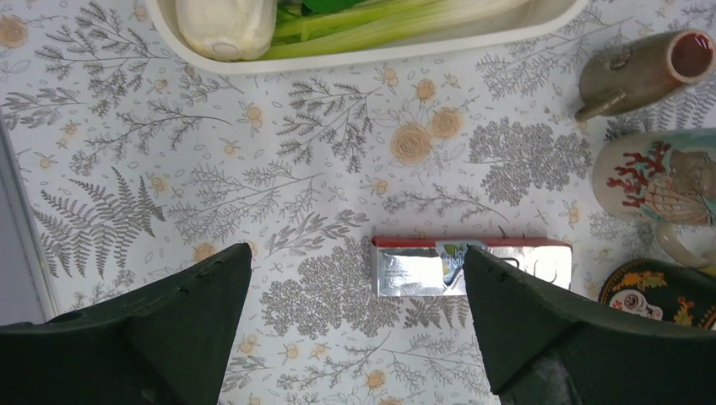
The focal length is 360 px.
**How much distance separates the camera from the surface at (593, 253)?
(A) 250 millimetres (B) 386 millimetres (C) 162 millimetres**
B

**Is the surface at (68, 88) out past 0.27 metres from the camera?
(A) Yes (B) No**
A

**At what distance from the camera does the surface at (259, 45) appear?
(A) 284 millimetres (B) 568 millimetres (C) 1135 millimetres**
A

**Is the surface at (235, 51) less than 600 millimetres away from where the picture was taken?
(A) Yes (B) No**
A

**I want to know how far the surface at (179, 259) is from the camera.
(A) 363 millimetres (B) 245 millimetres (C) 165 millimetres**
A

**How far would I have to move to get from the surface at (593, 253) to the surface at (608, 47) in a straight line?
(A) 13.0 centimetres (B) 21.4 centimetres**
B

